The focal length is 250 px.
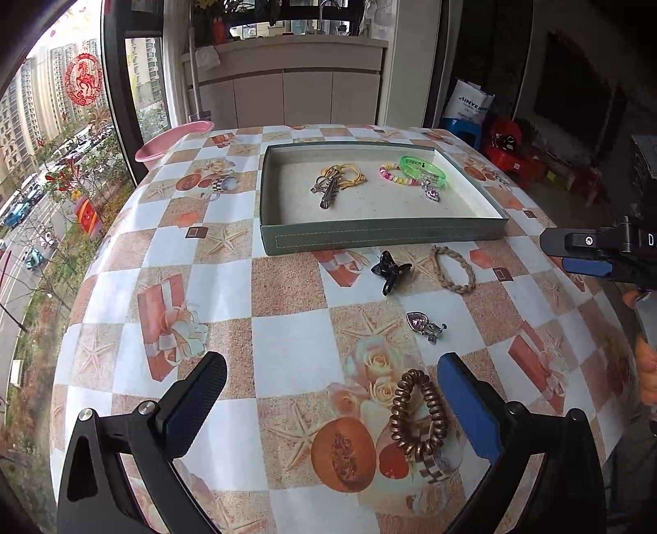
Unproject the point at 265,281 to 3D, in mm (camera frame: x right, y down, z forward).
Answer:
(-59, 0, 222)

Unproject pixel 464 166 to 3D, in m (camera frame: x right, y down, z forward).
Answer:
(0.264, -0.227, 0.418)

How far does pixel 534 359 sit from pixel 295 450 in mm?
224

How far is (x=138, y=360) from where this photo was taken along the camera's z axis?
156 mm

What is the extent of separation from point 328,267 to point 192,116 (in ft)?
4.811

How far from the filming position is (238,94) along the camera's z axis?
3.636 feet

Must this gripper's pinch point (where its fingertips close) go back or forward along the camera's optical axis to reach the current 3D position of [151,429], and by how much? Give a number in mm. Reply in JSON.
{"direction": "back", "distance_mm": 77}

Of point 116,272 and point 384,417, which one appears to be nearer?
point 384,417

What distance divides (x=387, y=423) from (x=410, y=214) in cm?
23.4

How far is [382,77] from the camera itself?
3.831 feet

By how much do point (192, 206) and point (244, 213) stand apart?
7.8cm

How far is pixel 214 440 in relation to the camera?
5.24 inches

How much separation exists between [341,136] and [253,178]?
0.758 feet

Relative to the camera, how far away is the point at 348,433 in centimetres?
14.6

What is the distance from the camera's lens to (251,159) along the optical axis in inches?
15.14

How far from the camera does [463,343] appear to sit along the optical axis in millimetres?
190

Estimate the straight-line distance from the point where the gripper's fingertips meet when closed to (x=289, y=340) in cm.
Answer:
6.7

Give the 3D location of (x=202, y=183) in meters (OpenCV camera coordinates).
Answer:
(-0.192, -0.145, 0.323)

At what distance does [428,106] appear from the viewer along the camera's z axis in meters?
1.216

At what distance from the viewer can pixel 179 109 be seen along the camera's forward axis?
3.410ft

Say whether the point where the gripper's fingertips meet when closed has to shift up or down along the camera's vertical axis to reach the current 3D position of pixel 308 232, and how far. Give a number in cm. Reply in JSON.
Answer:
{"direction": "up", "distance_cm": 7.9}

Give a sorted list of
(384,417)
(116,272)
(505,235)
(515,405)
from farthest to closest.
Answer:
(505,235) > (116,272) > (384,417) > (515,405)

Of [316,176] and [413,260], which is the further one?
[316,176]

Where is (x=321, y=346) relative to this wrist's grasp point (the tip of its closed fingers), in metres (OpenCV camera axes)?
(-0.007, 0.014, 0.056)

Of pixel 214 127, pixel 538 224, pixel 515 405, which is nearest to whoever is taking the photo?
pixel 515 405

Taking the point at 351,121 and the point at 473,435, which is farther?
the point at 351,121

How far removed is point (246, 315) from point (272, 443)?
0.339ft
